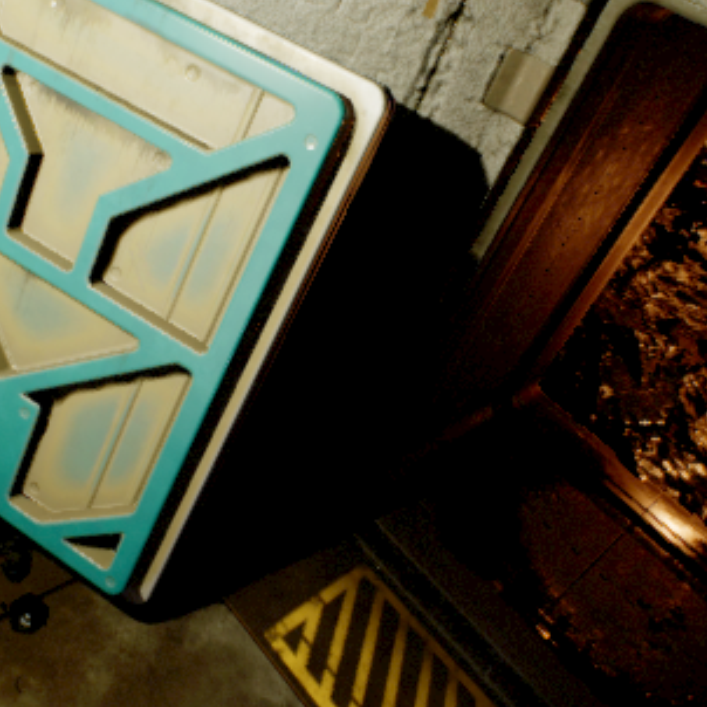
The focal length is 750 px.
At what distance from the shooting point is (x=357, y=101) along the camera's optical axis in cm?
207

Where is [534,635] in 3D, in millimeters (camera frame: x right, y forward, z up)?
(755, 3336, -1202)

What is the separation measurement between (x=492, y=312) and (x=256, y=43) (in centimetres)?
177

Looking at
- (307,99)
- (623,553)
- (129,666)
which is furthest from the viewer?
(623,553)

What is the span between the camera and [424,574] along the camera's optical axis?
11.0 feet

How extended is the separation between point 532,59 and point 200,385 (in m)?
1.44

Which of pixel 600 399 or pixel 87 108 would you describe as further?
pixel 600 399

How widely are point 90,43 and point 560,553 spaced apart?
123 inches

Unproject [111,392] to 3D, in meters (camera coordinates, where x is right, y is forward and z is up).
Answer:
(-0.83, 2.48, -0.13)

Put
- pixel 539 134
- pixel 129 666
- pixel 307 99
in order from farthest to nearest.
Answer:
pixel 129 666, pixel 539 134, pixel 307 99

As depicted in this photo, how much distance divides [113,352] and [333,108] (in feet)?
3.54

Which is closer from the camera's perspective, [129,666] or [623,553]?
[129,666]

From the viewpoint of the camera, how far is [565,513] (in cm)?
411

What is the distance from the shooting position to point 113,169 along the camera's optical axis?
2.28 m

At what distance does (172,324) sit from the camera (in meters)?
2.35

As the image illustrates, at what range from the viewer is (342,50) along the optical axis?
2.38m

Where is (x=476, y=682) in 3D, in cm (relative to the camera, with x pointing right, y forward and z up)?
(48, 314, -133)

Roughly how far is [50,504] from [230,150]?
1486mm

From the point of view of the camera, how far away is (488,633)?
3.25m

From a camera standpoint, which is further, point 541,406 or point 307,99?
point 541,406

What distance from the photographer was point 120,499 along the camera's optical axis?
258 centimetres

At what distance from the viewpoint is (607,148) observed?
3109 millimetres

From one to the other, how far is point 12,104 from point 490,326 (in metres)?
2.26
